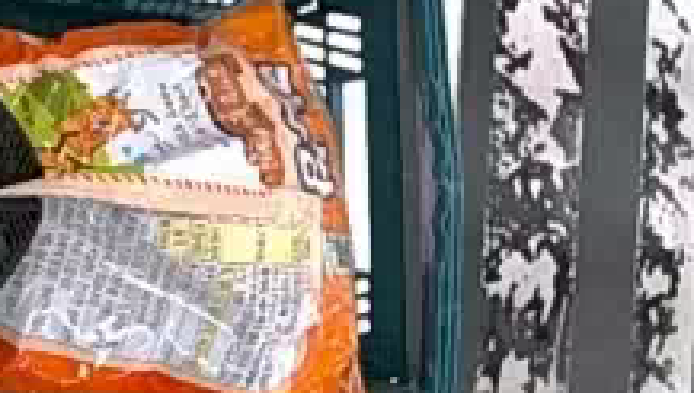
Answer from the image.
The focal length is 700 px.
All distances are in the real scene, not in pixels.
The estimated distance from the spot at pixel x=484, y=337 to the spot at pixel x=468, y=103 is 57 centimetres.
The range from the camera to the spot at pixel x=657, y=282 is 233 centimetres.
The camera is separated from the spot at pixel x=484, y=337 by 176 centimetres.
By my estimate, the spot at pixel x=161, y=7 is 34 centimetres from the camera.
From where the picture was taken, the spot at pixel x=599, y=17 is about 210 centimetres away.
